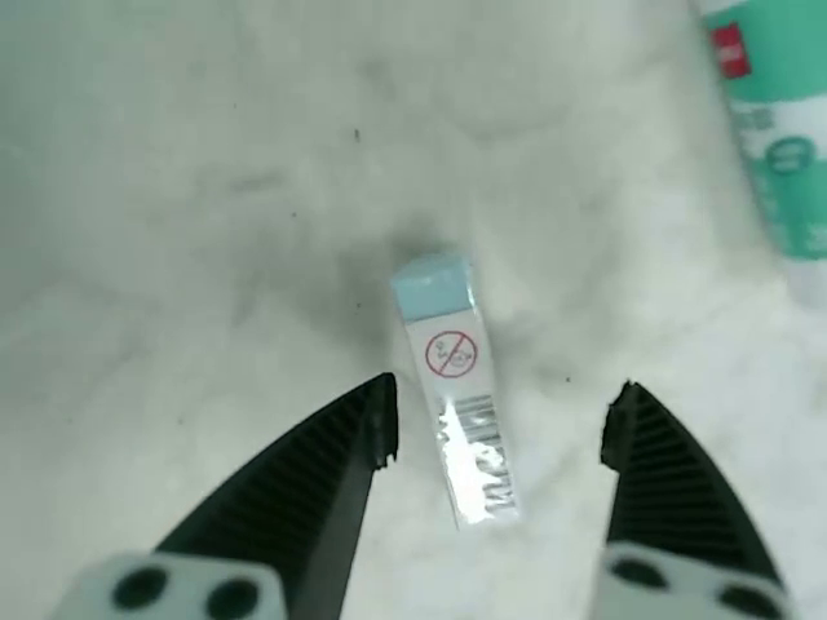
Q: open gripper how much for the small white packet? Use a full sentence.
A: The real width of the small white packet is roughly 0.014 metres.
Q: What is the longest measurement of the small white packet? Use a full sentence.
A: The object referred to as the small white packet is roughly 0.060 metres long.
